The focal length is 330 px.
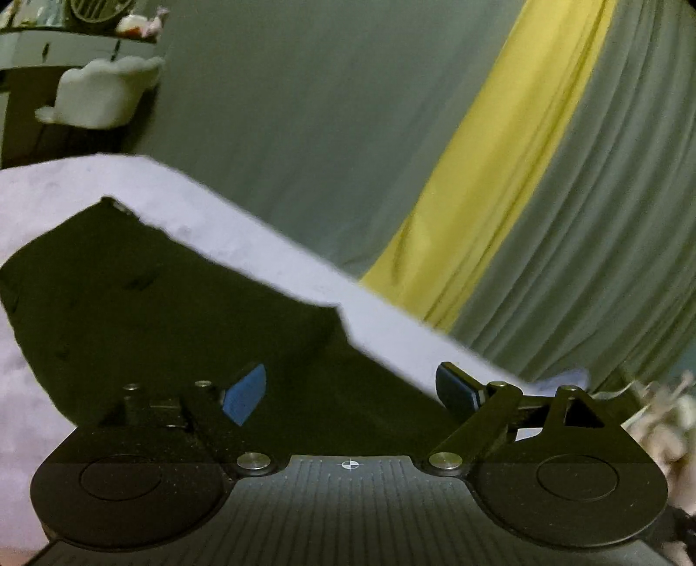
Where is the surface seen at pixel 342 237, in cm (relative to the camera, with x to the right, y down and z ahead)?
(-1.6, -15.5, 104.4)

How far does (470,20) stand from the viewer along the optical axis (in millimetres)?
693

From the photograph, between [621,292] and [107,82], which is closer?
[107,82]

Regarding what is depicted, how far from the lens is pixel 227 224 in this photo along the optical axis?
49.6cm

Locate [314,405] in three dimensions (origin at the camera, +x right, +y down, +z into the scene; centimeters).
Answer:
(-3.0, 10.9, 28.3)

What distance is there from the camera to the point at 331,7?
773mm

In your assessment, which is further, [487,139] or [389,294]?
[389,294]

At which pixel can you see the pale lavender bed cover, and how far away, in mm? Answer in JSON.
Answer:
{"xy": [209, 226], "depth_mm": 463}

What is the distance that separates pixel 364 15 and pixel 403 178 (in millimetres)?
572

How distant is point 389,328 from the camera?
0.47 metres

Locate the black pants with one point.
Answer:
(152, 313)

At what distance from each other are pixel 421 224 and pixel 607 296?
84.9cm

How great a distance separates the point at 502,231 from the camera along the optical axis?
985 millimetres

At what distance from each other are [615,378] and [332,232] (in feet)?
4.77

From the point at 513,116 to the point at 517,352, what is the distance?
2.914 feet

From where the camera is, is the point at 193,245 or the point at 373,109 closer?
the point at 193,245

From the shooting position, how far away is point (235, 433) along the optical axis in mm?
72

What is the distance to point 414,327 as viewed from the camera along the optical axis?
0.51 meters

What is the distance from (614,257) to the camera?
3.034 ft
